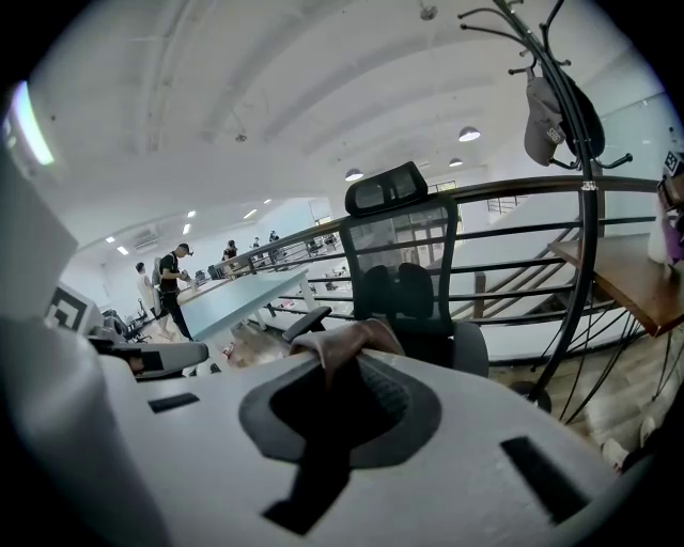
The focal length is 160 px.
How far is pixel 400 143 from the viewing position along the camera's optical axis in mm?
3721

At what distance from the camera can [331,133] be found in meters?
3.304

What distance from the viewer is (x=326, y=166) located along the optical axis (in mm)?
4504

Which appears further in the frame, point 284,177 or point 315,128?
point 284,177

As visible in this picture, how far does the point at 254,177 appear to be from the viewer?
3.131 m

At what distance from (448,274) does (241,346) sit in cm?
220.3

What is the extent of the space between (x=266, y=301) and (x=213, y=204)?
309.6cm

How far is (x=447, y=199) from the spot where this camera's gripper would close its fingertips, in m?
0.588

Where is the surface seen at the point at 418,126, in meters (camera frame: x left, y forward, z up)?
(-1.914, 3.067, 3.628)

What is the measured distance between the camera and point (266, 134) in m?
2.799

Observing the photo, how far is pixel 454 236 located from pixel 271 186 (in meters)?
4.187

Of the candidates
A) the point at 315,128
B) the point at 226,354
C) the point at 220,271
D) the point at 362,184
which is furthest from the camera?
the point at 315,128

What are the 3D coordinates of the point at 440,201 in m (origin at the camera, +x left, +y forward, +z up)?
(-0.337, 0.482, 0.234)

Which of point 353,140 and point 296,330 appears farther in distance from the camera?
point 353,140

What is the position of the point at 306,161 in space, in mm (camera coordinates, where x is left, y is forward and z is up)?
(1080, 4164, 3161)

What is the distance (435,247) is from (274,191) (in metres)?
4.135

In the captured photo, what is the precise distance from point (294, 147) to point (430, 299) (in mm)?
4776

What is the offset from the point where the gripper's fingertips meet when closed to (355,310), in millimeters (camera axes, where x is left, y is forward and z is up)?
(-69, 691, -155)

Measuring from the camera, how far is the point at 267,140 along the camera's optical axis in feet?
9.894

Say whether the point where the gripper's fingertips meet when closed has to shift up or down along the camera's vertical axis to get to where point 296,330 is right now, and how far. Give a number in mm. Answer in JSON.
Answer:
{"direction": "down", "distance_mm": 177}

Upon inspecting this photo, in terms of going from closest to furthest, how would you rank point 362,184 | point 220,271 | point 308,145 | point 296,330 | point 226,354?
point 296,330
point 362,184
point 226,354
point 220,271
point 308,145

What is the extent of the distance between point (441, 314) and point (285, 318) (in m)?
1.748

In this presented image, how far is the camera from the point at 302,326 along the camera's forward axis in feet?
1.928

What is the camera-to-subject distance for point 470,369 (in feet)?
0.855

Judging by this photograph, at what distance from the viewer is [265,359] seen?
4.567 feet

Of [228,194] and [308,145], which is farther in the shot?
[308,145]

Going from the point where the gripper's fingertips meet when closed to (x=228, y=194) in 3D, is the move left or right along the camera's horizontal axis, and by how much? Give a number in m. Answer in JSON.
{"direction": "left", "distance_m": 2.371}
